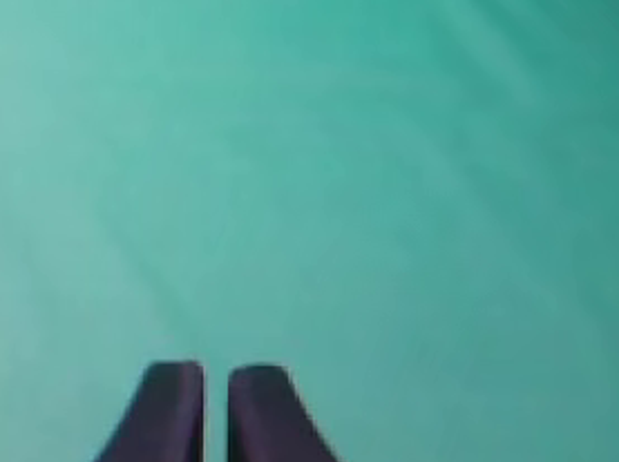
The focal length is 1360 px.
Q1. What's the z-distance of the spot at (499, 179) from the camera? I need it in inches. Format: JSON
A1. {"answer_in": 15.9}

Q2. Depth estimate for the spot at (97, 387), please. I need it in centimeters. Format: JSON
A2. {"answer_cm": 30.6}

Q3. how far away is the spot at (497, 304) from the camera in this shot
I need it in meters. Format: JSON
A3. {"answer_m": 0.358}

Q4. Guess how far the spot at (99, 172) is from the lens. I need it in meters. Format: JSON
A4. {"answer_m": 0.368}

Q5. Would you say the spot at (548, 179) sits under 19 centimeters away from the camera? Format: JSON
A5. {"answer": false}

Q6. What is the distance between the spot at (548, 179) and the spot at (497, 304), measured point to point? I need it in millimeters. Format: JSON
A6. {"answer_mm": 65}

